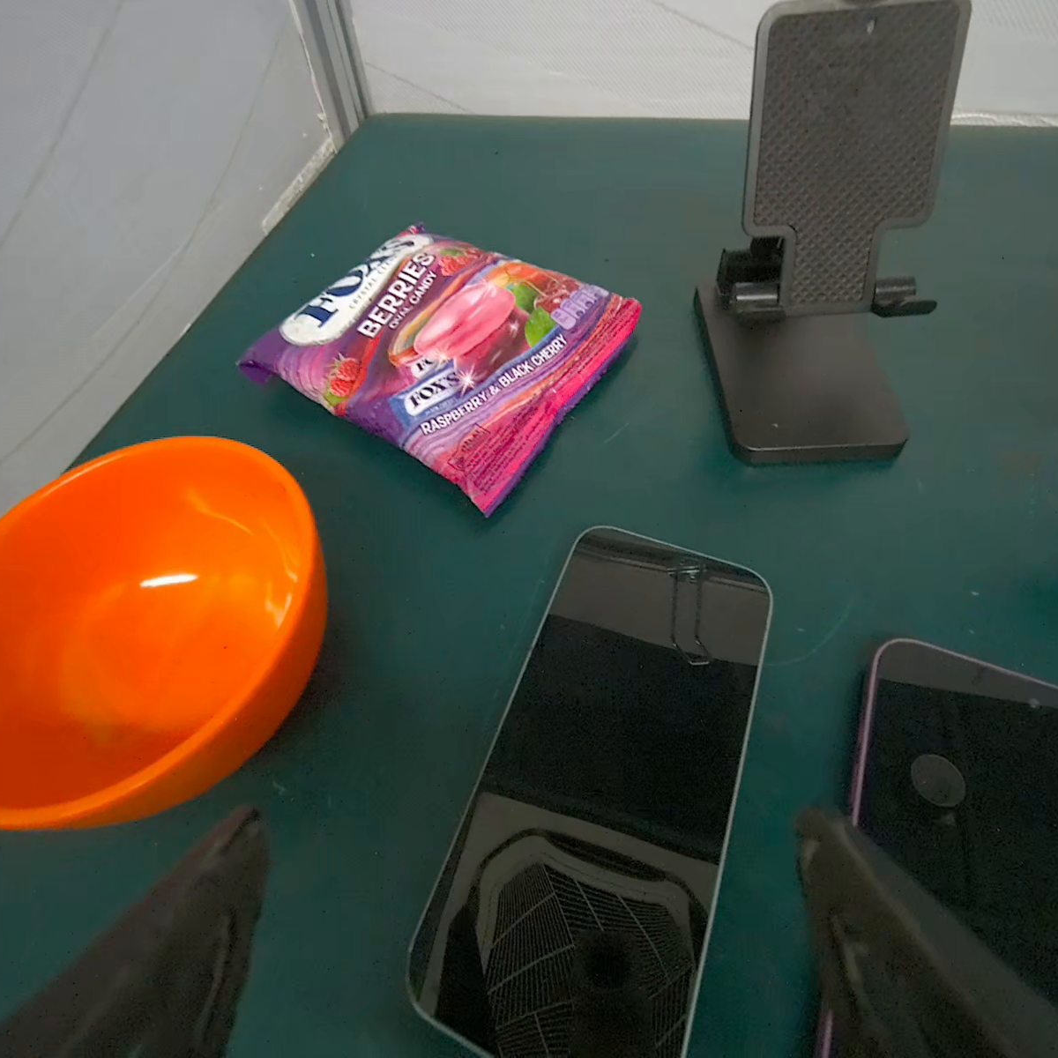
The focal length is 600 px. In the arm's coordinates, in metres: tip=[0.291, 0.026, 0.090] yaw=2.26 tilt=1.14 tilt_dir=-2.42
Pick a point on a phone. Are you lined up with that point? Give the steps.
Phone: at (559, 942)
Where the gripper would land if lowered straight down: (544, 919)
Gap right in the picture ≈ 0.004 m
Gap up in the picture ≈ -0.005 m
Picture right, in the arm's axes = (cos(yaw), sin(yaw)) = (cos(2.26), sin(2.26)) = (-0.636, 0.772)
Picture up, in the arm's axes = (-sin(yaw), cos(yaw)) = (-0.772, -0.636)
Move = gap right * picture right + gap up * picture up = 0.004 * (-0.636, 0.772) + (-0.005) * (-0.772, -0.636) = (0.001, 0.006) m
Goal = tip + move = (0.291, 0.026) + (0.001, 0.006) = (0.292, 0.032) m
Distance to move = sqrt(0.001^2 + 0.006^2) = 0.006 m
Lined up (within 0.02 m)? 0.006 < 0.02, so yes
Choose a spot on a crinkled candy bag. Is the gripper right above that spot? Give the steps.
Crinkled candy bag: at (453, 346)
Where the gripper would land if lowered straight down: (544, 919)
Gap right in the picture ≈ -0.034 m
Gap up in the picture ≈ 0.201 m
Picture right, in the arm's axes = (cos(yaw), sin(yaw)) = (cos(2.26), sin(2.26)) = (-0.636, 0.772)
Picture up, in the arm's axes = (-sin(yaw), cos(yaw)) = (-0.772, -0.636)
Move = gap right * picture right + gap up * picture up = -0.034 * (-0.636, 0.772) + 0.201 * (-0.772, -0.636) = (-0.134, -0.154) m
Goal = tip + move = (0.291, 0.026) + (-0.134, -0.154) = (0.157, -0.128) m
Distance to move = sqrt((-0.134)^2 + (-0.154)^2) = 0.204 m
Lined up (within 0.02 m)? 0.204 >= 0.02, so no
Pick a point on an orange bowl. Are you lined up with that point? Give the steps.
Orange bowl: at (112, 648)
Where the gripper would land if lowered straight down: (544, 919)
Gap right in the picture ≈ -0.136 m
Gap up in the picture ≈ 0.068 m
Picture right, in the arm's axes = (cos(yaw), sin(yaw)) = (cos(2.26), sin(2.26)) = (-0.636, 0.772)
Picture up, in the arm's axes = (-sin(yaw), cos(yaw)) = (-0.772, -0.636)
Move = gap right * picture right + gap up * picture up = -0.136 * (-0.636, 0.772) + 0.068 * (-0.772, -0.636) = (0.034, -0.148) m
Goal = tip + move = (0.291, 0.026) + (0.034, -0.148) = (0.325, -0.122) m
Distance to move = sqrt(0.034^2 + (-0.148)^2) = 0.152 m
Lined up (within 0.02 m)? 0.152 >= 0.02, so no
